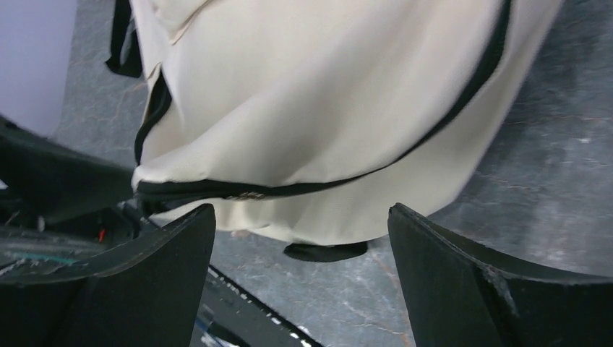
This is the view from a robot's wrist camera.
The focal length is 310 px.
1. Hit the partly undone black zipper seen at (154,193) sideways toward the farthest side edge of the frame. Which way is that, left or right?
Right.
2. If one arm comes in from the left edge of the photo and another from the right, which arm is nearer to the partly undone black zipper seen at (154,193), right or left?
Left.
